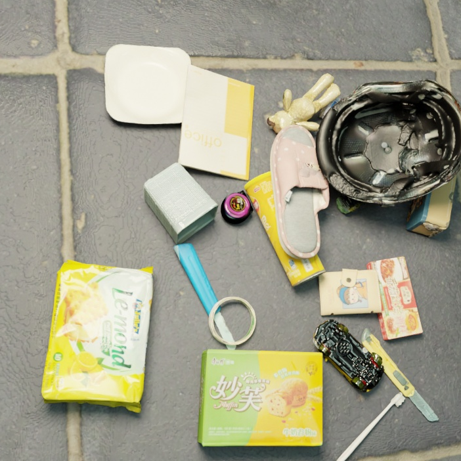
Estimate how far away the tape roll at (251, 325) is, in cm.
108.0
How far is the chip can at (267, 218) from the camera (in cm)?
112.7
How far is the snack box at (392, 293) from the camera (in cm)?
116.7
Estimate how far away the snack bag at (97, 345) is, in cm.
100.5
